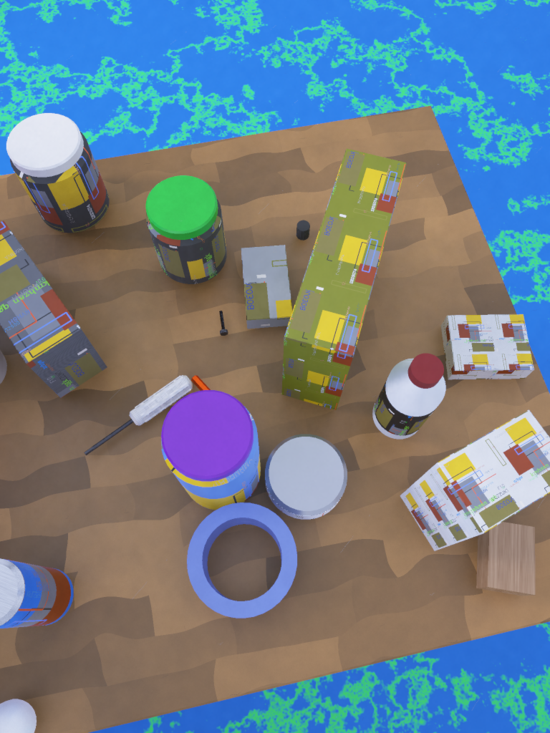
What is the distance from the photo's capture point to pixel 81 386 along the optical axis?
0.678m

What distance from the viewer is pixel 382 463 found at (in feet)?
2.116

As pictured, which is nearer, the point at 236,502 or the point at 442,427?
the point at 236,502

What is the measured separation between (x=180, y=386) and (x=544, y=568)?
426 millimetres

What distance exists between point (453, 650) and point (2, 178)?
3.951ft

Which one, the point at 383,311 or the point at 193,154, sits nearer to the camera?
the point at 383,311

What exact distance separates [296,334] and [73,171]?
342 millimetres

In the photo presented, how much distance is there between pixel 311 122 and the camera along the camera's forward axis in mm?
1776

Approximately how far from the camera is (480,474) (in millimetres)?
484

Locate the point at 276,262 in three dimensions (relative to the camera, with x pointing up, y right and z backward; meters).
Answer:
(0.126, 0.002, -0.714)

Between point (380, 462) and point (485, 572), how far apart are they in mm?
149

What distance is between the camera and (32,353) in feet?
1.906

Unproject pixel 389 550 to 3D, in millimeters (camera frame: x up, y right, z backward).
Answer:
(-190, 118, -610)

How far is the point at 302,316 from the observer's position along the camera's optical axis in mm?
537

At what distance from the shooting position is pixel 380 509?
626 millimetres

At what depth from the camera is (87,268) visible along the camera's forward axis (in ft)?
2.420

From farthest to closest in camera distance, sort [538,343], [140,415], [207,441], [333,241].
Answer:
[538,343] > [140,415] > [333,241] > [207,441]
